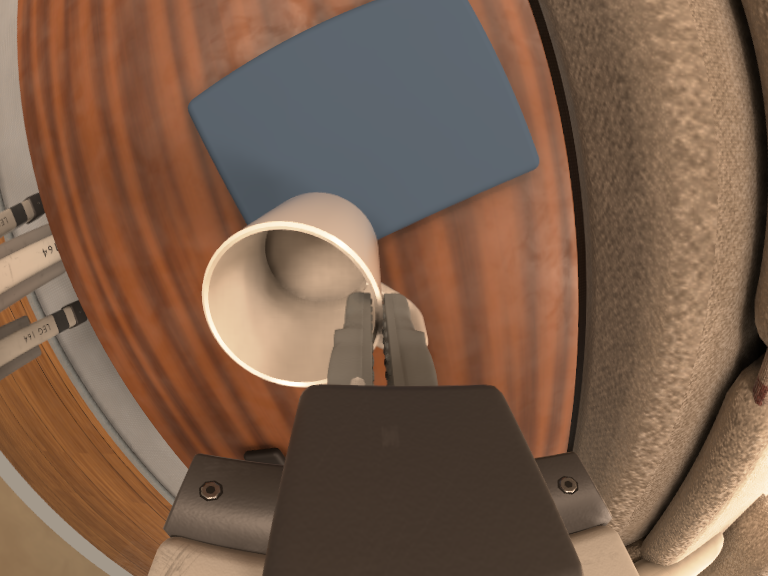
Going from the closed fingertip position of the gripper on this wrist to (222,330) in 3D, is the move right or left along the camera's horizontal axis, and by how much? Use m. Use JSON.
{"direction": "left", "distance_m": 0.081}

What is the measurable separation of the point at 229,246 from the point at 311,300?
0.381 ft

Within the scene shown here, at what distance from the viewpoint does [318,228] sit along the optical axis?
0.459ft

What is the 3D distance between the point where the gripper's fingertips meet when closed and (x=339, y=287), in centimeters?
8.6

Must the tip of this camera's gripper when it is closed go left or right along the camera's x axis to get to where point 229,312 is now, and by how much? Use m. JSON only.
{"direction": "left", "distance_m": 0.082}

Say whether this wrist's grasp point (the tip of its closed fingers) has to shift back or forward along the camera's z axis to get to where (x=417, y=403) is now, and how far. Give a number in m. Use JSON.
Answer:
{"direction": "back", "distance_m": 0.123}

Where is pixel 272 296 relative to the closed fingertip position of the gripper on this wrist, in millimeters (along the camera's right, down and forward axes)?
(-74, -4, 61)

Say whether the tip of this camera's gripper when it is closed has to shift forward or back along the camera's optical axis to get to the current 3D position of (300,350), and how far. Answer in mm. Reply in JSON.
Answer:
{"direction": "forward", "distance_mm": 31}

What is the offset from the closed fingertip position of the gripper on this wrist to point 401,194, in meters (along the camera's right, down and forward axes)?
(0.018, -0.089, 0.114)

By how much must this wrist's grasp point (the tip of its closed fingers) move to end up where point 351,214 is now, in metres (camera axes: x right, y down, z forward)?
(-0.015, -0.053, 0.027)

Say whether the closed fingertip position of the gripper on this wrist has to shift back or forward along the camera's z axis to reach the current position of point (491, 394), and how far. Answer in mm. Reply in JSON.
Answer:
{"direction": "back", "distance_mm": 121}

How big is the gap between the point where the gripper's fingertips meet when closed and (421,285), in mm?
183

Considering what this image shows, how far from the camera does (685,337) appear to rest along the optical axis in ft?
1.27

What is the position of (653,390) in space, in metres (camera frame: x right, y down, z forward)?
(0.479, 0.182, 0.458)

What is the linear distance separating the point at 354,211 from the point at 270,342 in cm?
9.5

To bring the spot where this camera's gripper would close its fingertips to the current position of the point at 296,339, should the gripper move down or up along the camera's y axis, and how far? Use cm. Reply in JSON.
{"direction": "down", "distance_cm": 2.2}

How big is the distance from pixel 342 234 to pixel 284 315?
98 mm

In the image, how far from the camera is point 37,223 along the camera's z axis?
64.2cm

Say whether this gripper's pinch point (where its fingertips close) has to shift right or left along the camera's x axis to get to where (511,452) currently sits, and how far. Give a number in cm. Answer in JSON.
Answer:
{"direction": "right", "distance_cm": 1.9}

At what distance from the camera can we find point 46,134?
0.807 ft
